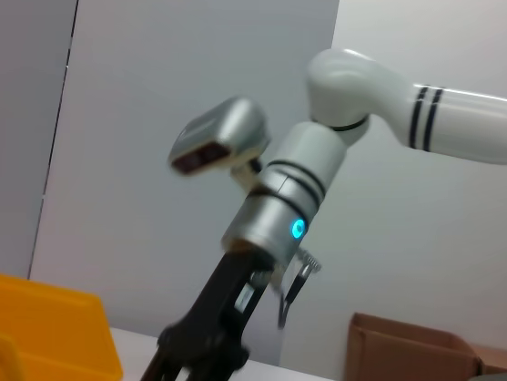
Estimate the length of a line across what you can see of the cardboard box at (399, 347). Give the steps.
Real size ≈ 53.1 cm
Opposite edges: (347, 347), (471, 347)
Apparent size = 471 - 347 = 124 px
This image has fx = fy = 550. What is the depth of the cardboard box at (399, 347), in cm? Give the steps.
Depth = focal length * real size / apparent size = 550 * 53.1 / 124 = 235.5 cm
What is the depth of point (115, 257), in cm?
86.5
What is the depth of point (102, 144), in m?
0.87
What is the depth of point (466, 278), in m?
2.49
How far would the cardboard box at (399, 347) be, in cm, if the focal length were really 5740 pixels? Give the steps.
Depth = focal length * real size / apparent size = 5740 * 53.1 / 124 = 2458.0 cm
